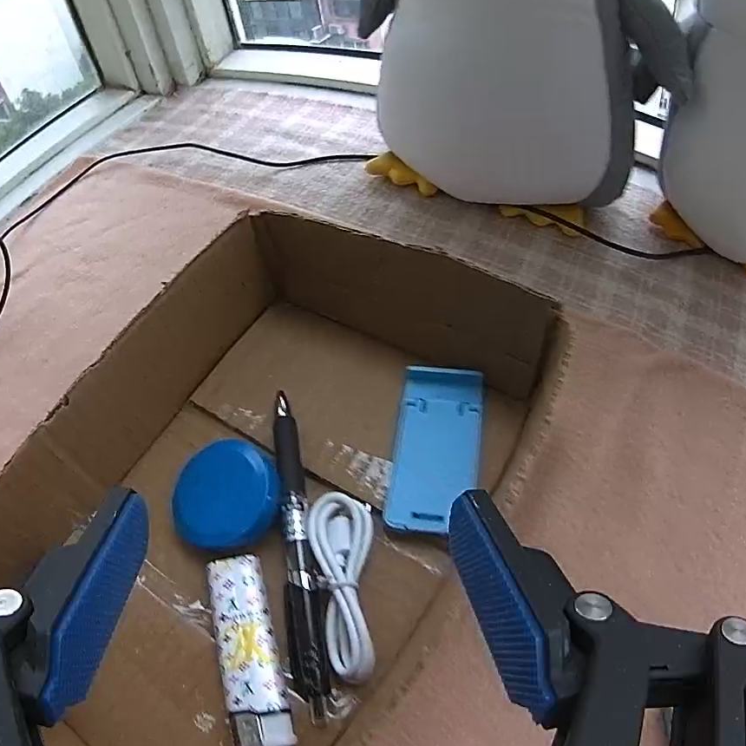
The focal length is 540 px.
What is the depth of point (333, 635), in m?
0.183
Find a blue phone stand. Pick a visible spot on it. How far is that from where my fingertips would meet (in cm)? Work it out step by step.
Where the fingertips would meet: at (301, 504), depth: about 12.9 cm
Blue phone stand: at (435, 443), depth: about 22.6 cm
Ahead = object depth - fingertip depth = 22.6 - 12.9 = 9.7 cm
Right of the fingertips: about 5.9 cm
Down from the fingertips: about 0.1 cm
Distance = sqrt(ahead^2 + right^2 + down^2) = sqrt(9.7^2 + 5.9^2 + 0.1^2) = 11.4 cm
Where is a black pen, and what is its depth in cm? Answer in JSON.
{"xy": [294, 526], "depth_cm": 21.1}
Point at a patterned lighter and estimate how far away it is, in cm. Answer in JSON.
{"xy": [249, 648], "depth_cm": 18.1}
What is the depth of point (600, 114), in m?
0.247
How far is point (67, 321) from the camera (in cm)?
34.0
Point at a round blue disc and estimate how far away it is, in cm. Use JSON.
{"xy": [225, 505], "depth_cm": 22.1}
